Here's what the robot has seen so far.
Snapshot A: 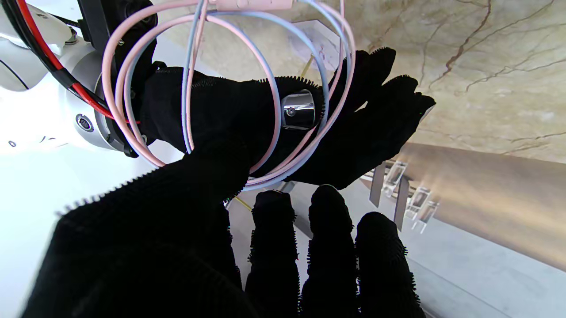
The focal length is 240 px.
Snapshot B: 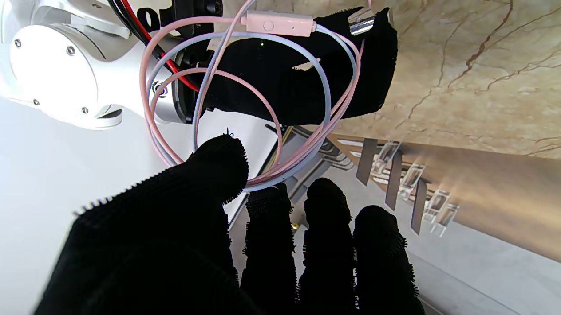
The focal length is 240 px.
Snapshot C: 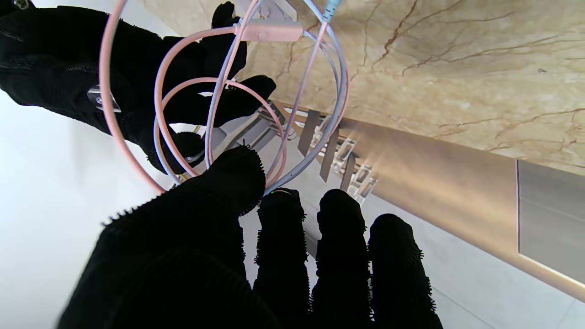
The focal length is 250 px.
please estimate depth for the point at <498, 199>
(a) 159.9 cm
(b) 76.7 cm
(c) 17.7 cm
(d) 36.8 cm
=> d
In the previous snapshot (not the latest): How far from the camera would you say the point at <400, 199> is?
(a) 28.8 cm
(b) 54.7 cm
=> b
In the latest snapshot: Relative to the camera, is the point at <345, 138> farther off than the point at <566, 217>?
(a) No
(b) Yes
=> b
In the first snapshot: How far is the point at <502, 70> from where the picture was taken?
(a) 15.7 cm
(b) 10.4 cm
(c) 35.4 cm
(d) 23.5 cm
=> d
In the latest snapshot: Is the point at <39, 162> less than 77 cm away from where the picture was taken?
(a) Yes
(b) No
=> b
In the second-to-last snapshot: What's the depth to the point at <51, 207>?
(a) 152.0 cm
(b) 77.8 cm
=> b
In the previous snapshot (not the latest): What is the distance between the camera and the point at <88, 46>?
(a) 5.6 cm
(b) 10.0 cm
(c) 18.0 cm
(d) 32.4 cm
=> c
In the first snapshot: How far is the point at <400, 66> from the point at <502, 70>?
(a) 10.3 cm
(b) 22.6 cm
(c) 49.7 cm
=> a
